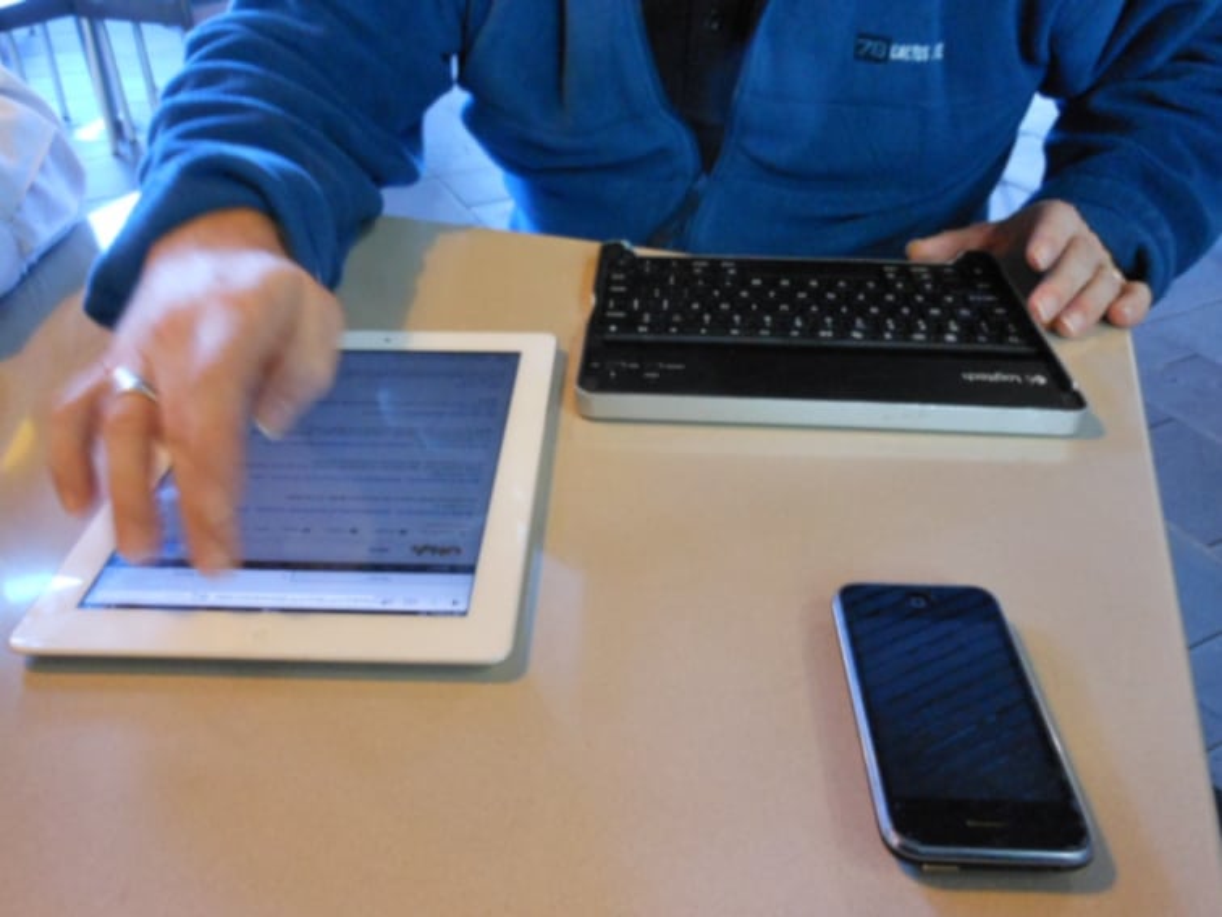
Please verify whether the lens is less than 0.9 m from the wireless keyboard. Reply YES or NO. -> YES.
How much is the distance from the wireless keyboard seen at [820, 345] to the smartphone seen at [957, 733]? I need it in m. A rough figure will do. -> 0.22 m.
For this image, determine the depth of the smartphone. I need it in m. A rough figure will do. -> 0.44 m.
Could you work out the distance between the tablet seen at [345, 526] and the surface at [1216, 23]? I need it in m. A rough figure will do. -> 0.62 m.
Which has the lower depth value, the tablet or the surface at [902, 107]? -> The tablet.
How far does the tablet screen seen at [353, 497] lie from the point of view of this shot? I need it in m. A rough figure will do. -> 0.53 m.
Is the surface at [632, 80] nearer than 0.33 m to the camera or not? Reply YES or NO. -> NO.
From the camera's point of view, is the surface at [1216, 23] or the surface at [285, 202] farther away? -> The surface at [1216, 23].
